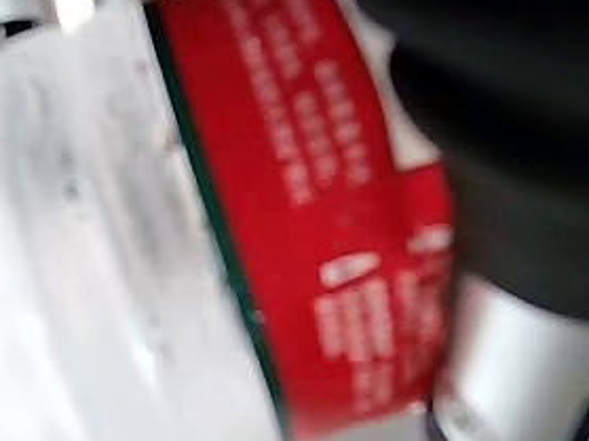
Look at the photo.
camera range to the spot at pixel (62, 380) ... 8.0 centimetres
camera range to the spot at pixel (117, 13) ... 8.7 centimetres
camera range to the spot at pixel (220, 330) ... 8.1 centimetres
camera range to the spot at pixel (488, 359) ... 8.1 centimetres
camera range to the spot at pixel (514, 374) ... 8.0 centimetres
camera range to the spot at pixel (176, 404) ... 8.4 centimetres
